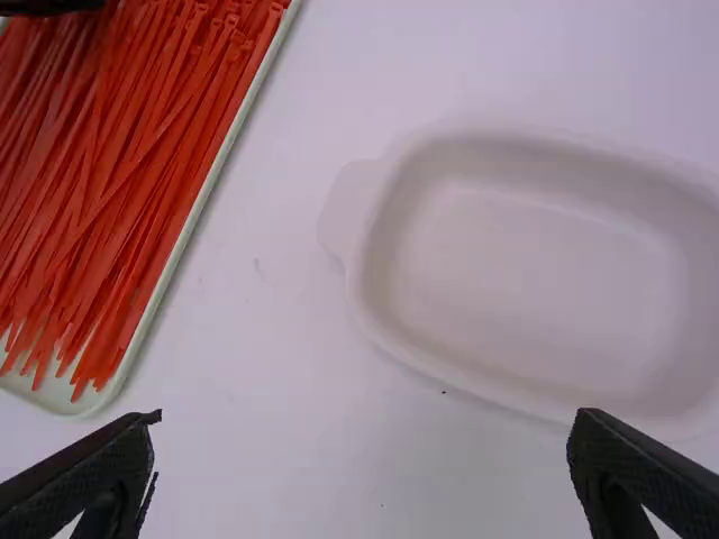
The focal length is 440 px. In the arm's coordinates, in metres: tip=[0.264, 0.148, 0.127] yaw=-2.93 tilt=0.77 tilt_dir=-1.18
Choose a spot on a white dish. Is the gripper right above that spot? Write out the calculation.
White dish: pixel (535, 270)
Spot straight below the gripper: (414, 422)
Offset right in the picture ≈ 0.073 m
Offset up in the picture ≈ 0.084 m
Picture right, in the arm's axes = (cos(yaw), sin(yaw)) = (cos(-2.93), sin(-2.93)) = (-0.978, -0.210)
Picture up, in the arm's axes = (-sin(yaw), cos(yaw)) = (0.210, -0.978)
Move = offset right × picture right + offset up × picture up = 0.073 × (-0.978, -0.210) + 0.084 × (0.210, -0.978) = (-0.054, -0.097) m
New position = tip + move = (0.264, 0.148) + (-0.054, -0.097) = (0.210, 0.051) m
Distance to move = √((-0.054)² + (-0.097)²) = 0.111 m
Lined up (within 0.02 m)? 0.111 ≥ 0.02, so no
